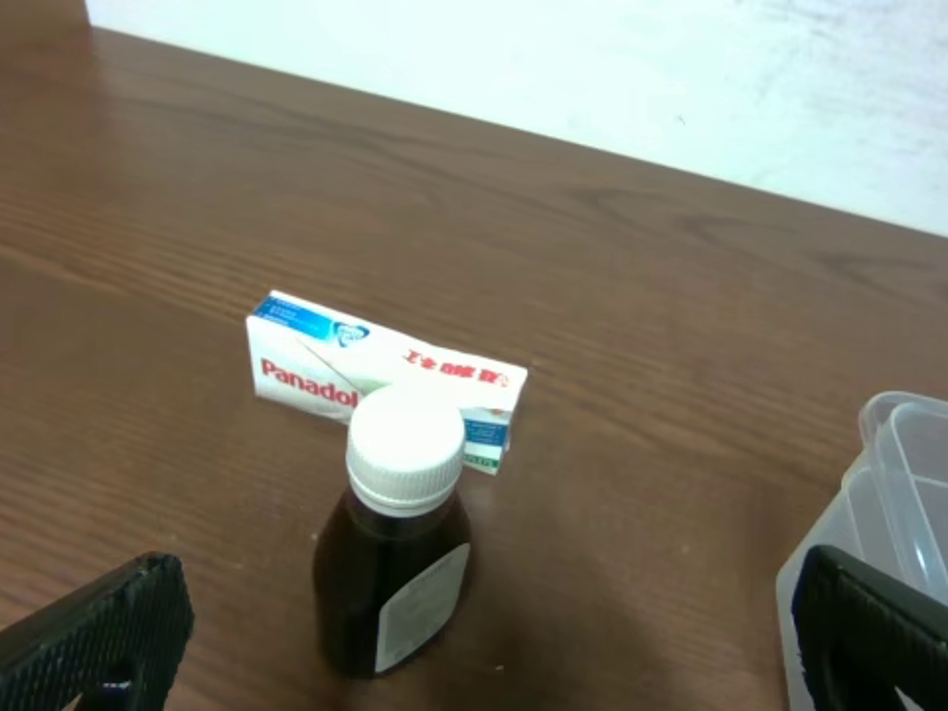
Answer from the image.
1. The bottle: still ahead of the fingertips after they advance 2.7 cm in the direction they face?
yes
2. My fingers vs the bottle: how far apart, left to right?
left by 2.1 cm
